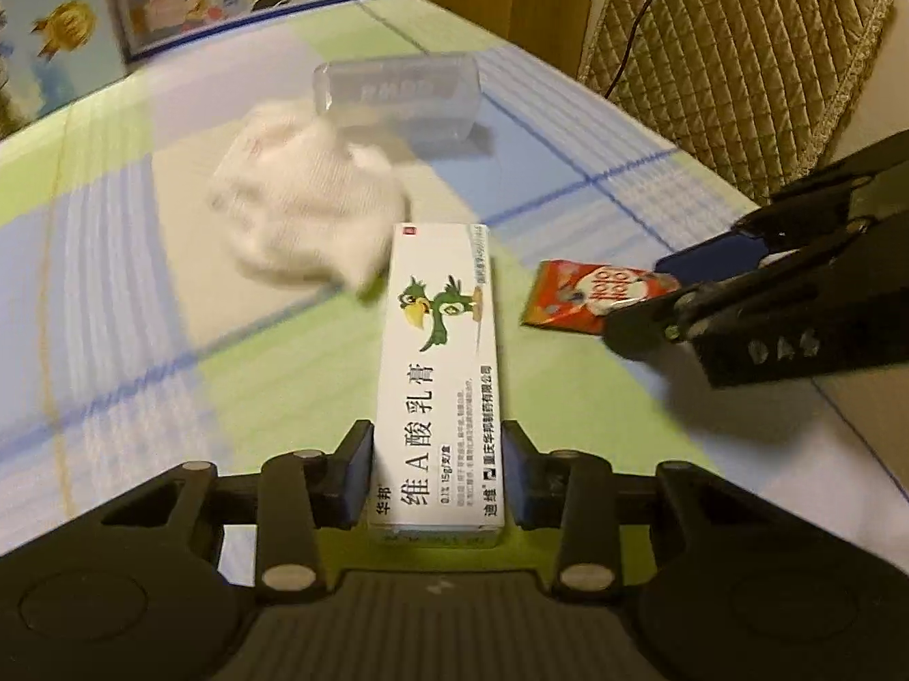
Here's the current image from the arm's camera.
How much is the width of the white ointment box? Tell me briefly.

roughly 3.8 centimetres

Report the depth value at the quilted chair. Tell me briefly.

That's 52.4 centimetres.

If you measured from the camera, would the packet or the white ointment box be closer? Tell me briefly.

It's the white ointment box.

